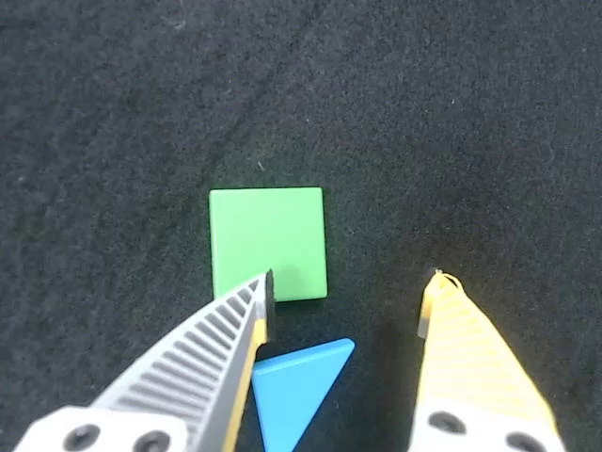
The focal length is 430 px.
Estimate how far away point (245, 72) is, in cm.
13.9
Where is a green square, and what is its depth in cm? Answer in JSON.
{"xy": [264, 228], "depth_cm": 12.8}
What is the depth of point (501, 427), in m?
0.07
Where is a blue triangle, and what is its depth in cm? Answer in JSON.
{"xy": [293, 381], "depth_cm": 13.1}
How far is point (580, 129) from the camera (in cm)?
16.7
